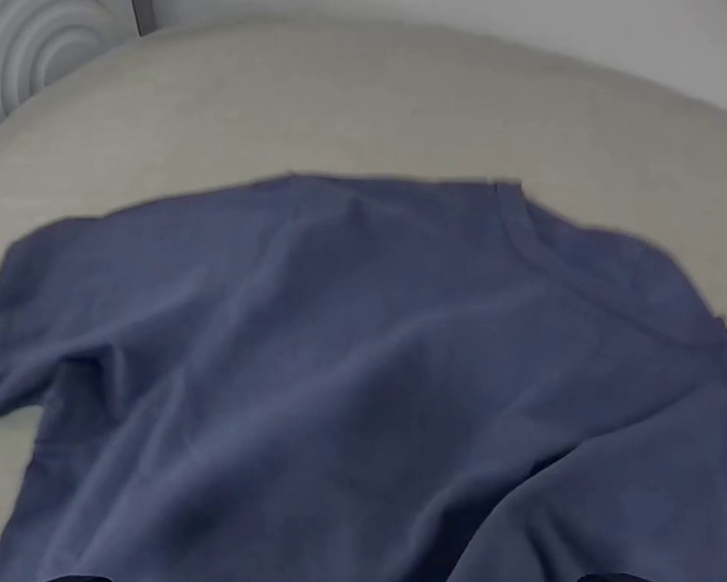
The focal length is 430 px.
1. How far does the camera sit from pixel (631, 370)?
approximately 18.4 cm
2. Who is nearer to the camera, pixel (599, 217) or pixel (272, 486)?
pixel (272, 486)
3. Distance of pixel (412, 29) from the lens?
approximately 76.4 cm
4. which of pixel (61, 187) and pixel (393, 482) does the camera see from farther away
pixel (61, 187)
